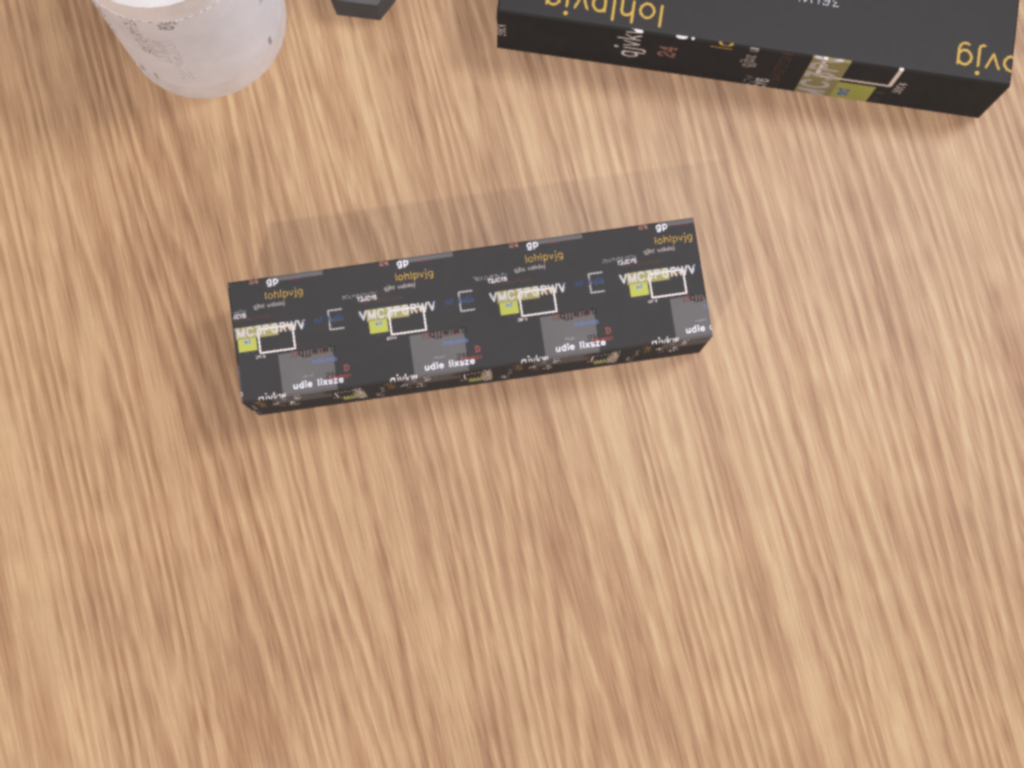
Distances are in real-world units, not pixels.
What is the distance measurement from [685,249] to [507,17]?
11.8 centimetres

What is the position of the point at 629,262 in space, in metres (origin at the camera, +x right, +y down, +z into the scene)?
(0.045, -0.047, 0.585)

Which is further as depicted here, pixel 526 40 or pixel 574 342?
pixel 526 40

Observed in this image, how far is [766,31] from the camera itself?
59.9cm

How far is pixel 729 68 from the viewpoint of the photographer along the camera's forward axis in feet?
2.045

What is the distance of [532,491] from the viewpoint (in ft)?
2.020

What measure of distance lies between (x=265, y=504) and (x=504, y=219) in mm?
152

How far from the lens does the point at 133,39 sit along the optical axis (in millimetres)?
578

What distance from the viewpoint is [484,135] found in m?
0.636

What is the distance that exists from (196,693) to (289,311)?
157 millimetres

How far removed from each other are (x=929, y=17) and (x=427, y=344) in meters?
0.236

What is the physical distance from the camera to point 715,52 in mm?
608

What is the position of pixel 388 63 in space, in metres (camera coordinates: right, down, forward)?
(-0.052, -0.135, 0.640)

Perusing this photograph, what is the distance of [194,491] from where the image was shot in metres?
0.615

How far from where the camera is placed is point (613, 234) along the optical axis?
58.7cm

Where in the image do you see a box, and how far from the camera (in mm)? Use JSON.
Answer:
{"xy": [469, 317], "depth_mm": 582}

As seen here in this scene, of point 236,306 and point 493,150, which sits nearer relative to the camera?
point 236,306
